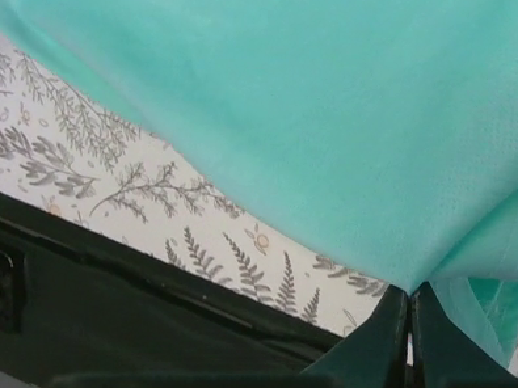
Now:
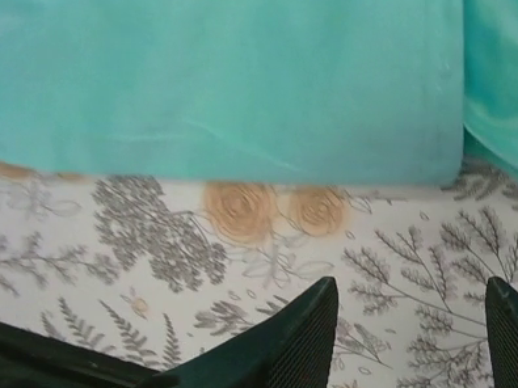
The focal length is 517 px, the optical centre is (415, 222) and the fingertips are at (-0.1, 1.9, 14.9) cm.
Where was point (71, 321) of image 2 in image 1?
[193, 251]
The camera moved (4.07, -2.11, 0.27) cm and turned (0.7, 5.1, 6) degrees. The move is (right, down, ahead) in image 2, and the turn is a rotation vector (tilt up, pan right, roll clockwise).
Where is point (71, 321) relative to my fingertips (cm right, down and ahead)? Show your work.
Same point in image 1: (193, 251)
Lens distortion: small
Corrected for the turn = (193, 251) rotated by (-0.7, -5.1, -6) degrees = (141, 285)
Disparity in x = 141 - 71 = 70 px
Pixels from centre = 141 - 415 = -274 px
Depth = (focal length * move right - pixels from centre * move ahead) / disparity = (517 * 4.07 - (-274) * 0.27) / 70 = (2104.19 - (-73.98)) / 70 = 2178.17 / 70 = 31.1 cm
Right of the camera ≈ -21.0 cm
Down from the camera ≈ 6.1 cm
Offset = (right, down, depth) - fingertips = (-21.0, 6.1, 31.1) - (-0.1, 1.9, 14.9) = (-20.9, 4.2, 16.2) cm
Between the fingers? no
